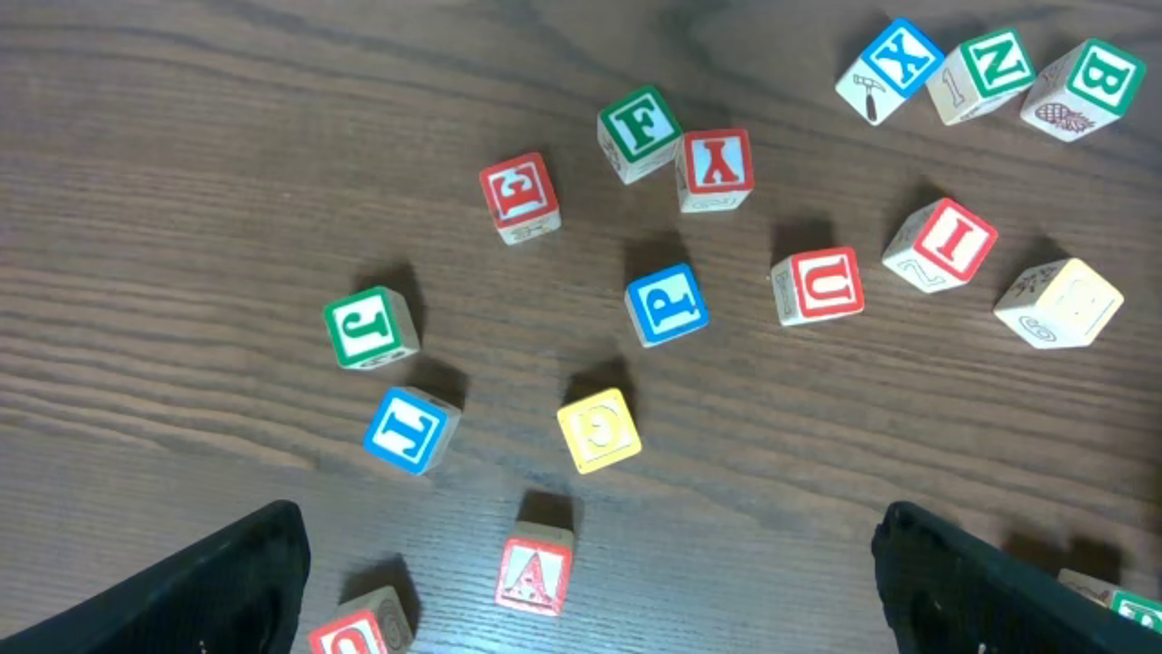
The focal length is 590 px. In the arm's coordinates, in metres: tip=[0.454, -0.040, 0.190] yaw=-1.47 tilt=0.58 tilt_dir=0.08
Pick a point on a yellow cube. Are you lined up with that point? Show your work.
Yellow cube: at (594, 418)
Spot straight below the gripper: (576, 449)
Offset right in the image: about 0.007 m
Offset up in the image: about 0.013 m
Image right, in the arm's axes = (cos(yaw), sin(yaw)) = (cos(-1.47), sin(-1.47)) = (0.101, -0.995)
Image up, in the arm's axes = (-sin(yaw), cos(yaw)) = (0.995, 0.101)
Move = offset right * image right + offset up * image up = 0.007 * (0.101, -0.995) + 0.013 * (0.995, 0.101) = (0.014, -0.006) m
Goal = tip + move = (0.454, -0.040) + (0.014, -0.006) = (0.468, -0.046) m
Length of the move = sqrt(0.014^2 + (-0.006)^2) = 0.015 m
Lined up (within 0.02 m)? 0.015 < 0.02, so yes
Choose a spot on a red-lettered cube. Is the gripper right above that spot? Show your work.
Red-lettered cube: at (514, 180)
Spot straight below the gripper: (576, 449)
Offset right in the image: about -0.030 m
Offset up in the image: about 0.122 m
Image right, in the arm's axes = (cos(yaw), sin(yaw)) = (cos(-1.47), sin(-1.47)) = (0.101, -0.995)
Image up, in the arm's axes = (-sin(yaw), cos(yaw)) = (0.995, 0.101)
Move = offset right * image right + offset up * image up = -0.030 * (0.101, -0.995) + 0.122 * (0.995, 0.101) = (0.118, 0.042) m
Goal = tip + move = (0.454, -0.040) + (0.118, 0.042) = (0.572, 0.002) m
Length of the move = sqrt(0.118^2 + 0.042^2) = 0.125 m
Lined up (within 0.02 m)? 0.125 >= 0.02, so no
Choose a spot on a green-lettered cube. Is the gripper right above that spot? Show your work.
Green-lettered cube: at (369, 317)
Spot straight below the gripper: (576, 449)
Offset right in the image: about -0.095 m
Offset up in the image: about 0.058 m
Image right, in the arm's axes = (cos(yaw), sin(yaw)) = (cos(-1.47), sin(-1.47)) = (0.101, -0.995)
Image up, in the arm's axes = (-sin(yaw), cos(yaw)) = (0.995, 0.101)
Move = offset right * image right + offset up * image up = -0.095 * (0.101, -0.995) + 0.058 * (0.995, 0.101) = (0.048, 0.100) m
Goal = tip + move = (0.454, -0.040) + (0.048, 0.100) = (0.502, 0.060) m
Length of the move = sqrt(0.048^2 + 0.100^2) = 0.111 m
Lined up (within 0.02 m)? 0.111 >= 0.02, so no
